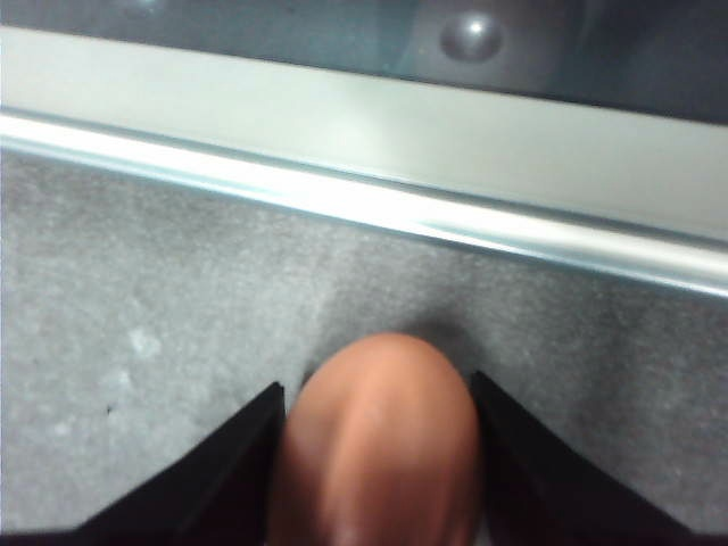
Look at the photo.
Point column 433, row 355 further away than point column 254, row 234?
No.
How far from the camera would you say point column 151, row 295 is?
Around 0.149 m.
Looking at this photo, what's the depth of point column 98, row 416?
Around 0.139 m.
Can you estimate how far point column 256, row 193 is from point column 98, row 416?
Around 0.076 m.
